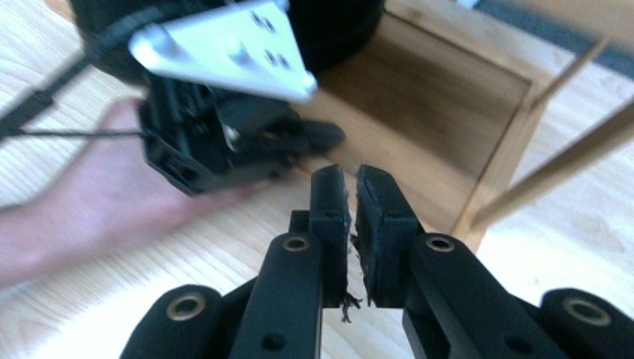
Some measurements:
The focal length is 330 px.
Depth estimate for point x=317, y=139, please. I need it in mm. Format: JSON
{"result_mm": 228}
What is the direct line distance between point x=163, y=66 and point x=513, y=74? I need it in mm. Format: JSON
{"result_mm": 327}
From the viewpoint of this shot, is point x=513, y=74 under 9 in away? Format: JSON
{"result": false}
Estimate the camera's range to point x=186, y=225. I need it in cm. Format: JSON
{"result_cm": 23.8}
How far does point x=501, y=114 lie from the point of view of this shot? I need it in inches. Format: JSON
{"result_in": 11.4}
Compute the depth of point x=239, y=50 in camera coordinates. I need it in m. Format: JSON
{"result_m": 0.117}
